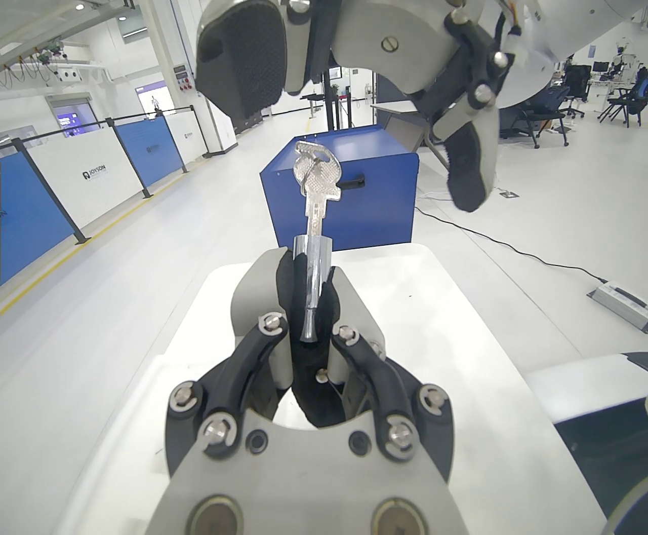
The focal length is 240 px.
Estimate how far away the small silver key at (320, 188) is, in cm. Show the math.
True size ≈ 2.2 cm
Edges: (300, 188), (339, 188)
Size in the image = 339 - 300 = 39 px
Distance = focal length * true size / size in the image = 240 * 2.2 / 39 = 13.5 cm
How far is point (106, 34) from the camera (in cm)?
404.5
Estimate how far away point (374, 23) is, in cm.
10.5
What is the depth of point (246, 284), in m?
0.10
